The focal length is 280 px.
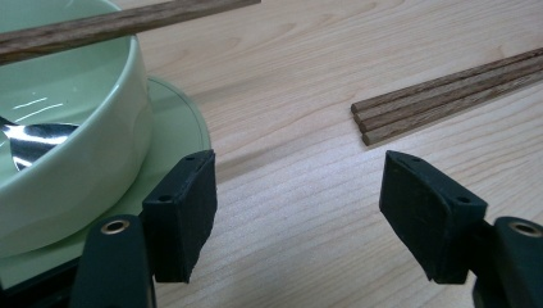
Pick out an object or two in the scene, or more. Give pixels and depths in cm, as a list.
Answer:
- green saucer (186, 121): 17.0 cm

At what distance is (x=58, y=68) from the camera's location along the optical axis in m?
0.146

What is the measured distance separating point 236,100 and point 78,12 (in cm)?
9.3

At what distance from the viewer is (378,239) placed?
0.437 feet

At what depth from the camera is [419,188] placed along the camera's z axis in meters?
0.078

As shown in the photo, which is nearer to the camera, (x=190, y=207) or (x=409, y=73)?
(x=190, y=207)

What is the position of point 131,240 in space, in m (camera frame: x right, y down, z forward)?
(-0.031, 0.019, 0.061)

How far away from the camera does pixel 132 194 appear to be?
0.472 feet

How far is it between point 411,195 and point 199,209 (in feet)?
0.206

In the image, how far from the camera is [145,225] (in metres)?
0.068

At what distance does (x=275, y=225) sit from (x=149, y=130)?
0.249ft

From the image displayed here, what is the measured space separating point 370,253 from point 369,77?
12.4 centimetres

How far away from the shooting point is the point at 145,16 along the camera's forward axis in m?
0.103

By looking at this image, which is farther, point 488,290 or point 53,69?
point 53,69

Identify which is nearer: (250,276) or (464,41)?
(250,276)

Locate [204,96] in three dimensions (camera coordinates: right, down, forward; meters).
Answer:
(-0.046, -0.039, 0.188)

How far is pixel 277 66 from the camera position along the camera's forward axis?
20.6cm

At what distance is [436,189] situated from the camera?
0.072 meters
